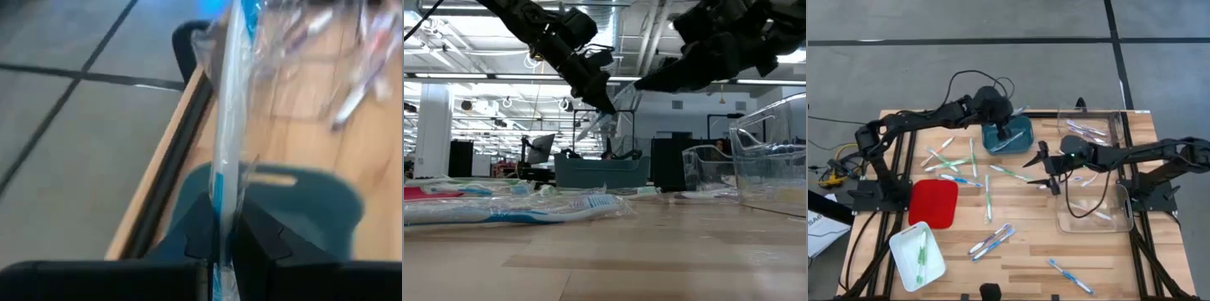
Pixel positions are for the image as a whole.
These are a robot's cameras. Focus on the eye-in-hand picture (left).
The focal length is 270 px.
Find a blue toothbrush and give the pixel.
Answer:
[224,126]

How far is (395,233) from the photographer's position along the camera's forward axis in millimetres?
250

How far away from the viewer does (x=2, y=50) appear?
2.28m

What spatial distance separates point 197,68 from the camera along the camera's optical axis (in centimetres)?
40.1

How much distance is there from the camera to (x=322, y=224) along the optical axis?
0.25 meters

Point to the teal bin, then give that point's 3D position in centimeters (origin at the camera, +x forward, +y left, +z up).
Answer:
(298, 209), at (25.5, -9.2, -5.6)

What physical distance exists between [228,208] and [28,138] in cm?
185.9

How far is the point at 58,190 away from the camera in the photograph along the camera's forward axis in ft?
4.48

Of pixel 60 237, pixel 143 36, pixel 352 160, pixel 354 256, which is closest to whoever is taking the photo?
pixel 354 256

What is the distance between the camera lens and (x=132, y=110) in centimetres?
156.0

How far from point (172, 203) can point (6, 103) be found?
6.842 feet

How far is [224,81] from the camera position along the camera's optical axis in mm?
92

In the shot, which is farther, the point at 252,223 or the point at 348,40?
the point at 348,40

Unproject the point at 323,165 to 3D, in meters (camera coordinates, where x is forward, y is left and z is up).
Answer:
(0.299, -0.135, -0.017)

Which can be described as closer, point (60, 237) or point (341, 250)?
point (341, 250)

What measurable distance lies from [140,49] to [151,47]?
0.08m

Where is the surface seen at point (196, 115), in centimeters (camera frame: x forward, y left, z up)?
(36.5, 0.6, 4.8)

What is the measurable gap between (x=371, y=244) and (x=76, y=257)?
1198mm

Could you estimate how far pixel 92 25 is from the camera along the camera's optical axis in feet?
7.18
